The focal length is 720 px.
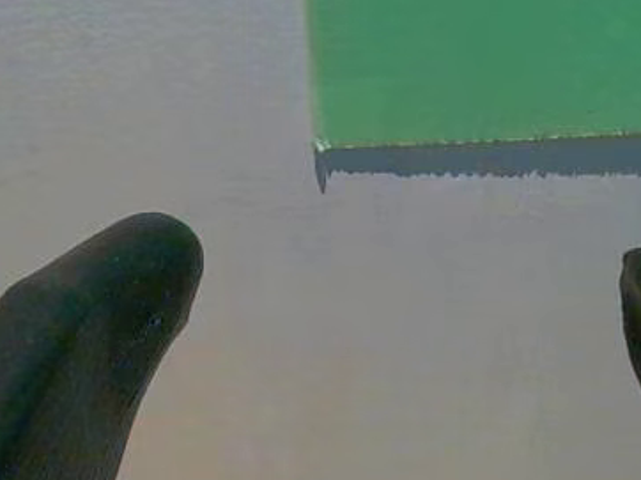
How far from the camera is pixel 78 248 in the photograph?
0.288 ft

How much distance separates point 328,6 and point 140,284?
0.679 feet

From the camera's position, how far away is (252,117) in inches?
11.73

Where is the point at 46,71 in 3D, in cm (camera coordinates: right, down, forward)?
(-10.8, -6.7, 28.5)

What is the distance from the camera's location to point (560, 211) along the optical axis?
335 mm

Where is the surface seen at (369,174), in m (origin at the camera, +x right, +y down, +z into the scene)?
(0.022, -0.029, 0.319)

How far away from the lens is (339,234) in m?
0.34

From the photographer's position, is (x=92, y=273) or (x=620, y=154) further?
(x=620, y=154)

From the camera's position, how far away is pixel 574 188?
1.076ft

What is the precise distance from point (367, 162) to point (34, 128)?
140 mm

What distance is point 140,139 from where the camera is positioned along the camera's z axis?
0.30 metres

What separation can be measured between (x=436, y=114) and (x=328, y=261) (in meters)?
0.09

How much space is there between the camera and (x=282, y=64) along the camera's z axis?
284 millimetres

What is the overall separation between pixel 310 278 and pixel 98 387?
0.914ft

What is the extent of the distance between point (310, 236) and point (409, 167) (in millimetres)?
57

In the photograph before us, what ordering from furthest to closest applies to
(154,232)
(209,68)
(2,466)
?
(209,68) > (154,232) > (2,466)

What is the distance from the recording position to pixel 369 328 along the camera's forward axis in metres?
0.38

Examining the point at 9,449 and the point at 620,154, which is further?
the point at 620,154

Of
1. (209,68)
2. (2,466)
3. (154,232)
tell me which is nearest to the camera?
(2,466)

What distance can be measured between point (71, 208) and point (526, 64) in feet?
0.66

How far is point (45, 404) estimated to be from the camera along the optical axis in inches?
2.57

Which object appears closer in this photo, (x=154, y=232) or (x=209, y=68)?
(x=154, y=232)

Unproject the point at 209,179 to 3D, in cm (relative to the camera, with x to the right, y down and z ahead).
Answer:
(-4.8, -2.6, 31.3)
